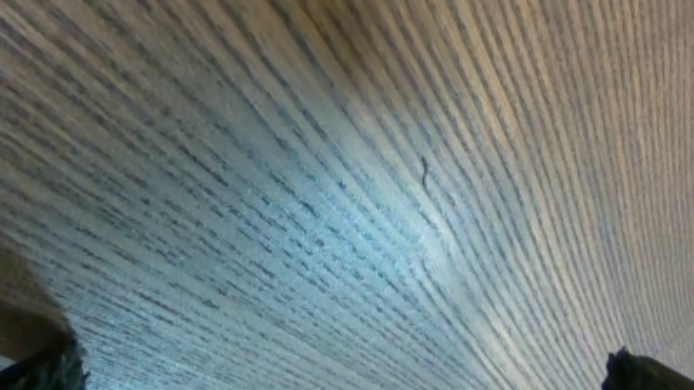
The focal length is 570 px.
Query: Depth of the surface at (359, 164) from the viewer? [cm] Round it.
Result: 10 centimeters.
Query: Compare the depth of the surface at (597, 180) and the surface at (261, 143). Which is farther?
Result: The surface at (597, 180).
Query: How far from the camera would you say the surface at (564, 178) is? [cm] Round it.
Result: 13 centimeters.
Query: Is the surface at (618, 134) more distant from the camera than 5.3 centimeters?
Result: Yes.
Query: Work out how far the surface at (623, 136) is from the camera's viewpoint. [cm] Round it.
Result: 13 centimeters.
Query: How far is the surface at (444, 108) from where the picture was taken? [cm] Round it.
Result: 10 centimeters.
